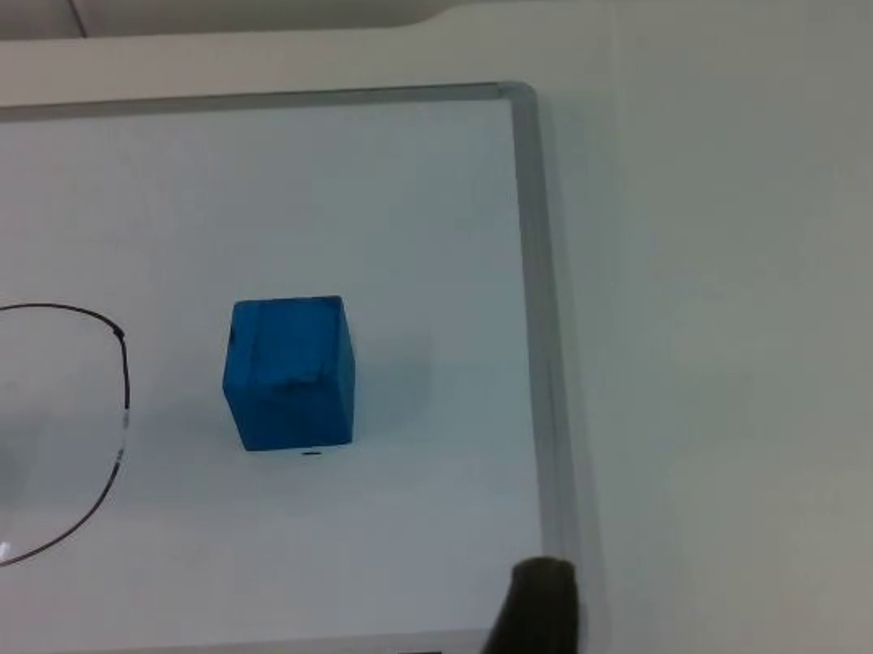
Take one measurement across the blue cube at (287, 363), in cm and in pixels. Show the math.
True size ≈ 6.7 cm
Edge pixels: (285, 300), (292, 449)
Size in pixels = sqrt((292 - 285)^2 + (449 - 300)^2) = 149 px
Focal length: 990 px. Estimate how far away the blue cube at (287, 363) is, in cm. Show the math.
Distance = focal length * true size / size in pixels = 990 * 6.7 / 149 = 44.5 cm
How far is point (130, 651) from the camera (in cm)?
39.6
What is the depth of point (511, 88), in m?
0.63
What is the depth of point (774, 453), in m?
0.45
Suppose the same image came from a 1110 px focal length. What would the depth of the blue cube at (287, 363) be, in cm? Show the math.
Distance = focal length * true size / size in pixels = 1110 * 6.7 / 149 = 49.9 cm
